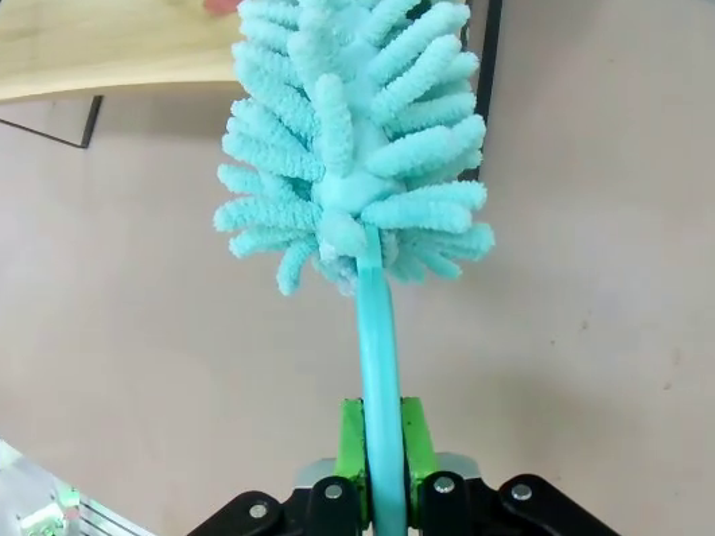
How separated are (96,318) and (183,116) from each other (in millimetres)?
218

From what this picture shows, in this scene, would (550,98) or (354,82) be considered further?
(550,98)

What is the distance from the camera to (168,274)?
41.4 cm

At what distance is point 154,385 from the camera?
412mm

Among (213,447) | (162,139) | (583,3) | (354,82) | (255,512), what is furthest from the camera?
(162,139)

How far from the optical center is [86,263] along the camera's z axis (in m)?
0.445

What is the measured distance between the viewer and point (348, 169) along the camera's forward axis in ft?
0.428

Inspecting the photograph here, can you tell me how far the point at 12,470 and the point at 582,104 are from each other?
89.0cm

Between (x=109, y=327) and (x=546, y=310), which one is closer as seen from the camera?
(x=546, y=310)

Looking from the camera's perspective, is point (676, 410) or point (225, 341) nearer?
point (676, 410)

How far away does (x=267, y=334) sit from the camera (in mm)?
384

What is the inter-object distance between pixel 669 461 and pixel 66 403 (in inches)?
22.71

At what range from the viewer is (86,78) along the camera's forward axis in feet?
0.825

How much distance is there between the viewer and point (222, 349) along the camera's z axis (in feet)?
1.292

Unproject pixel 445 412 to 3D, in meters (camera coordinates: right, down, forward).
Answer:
(0.065, 0.106, 0.341)

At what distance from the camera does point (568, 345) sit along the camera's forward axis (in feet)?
1.052

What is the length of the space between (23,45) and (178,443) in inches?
14.46

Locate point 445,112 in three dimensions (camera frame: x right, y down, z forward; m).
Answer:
(0.025, -0.045, 0.134)

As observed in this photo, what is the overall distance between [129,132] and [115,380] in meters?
0.248

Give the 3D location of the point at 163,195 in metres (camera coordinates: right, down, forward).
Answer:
(-0.180, -0.069, 0.421)

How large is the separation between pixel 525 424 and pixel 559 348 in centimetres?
6.1

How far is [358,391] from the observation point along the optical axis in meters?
0.360

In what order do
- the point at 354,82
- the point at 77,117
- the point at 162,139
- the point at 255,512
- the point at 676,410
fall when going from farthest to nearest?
the point at 77,117 > the point at 162,139 > the point at 676,410 > the point at 354,82 > the point at 255,512
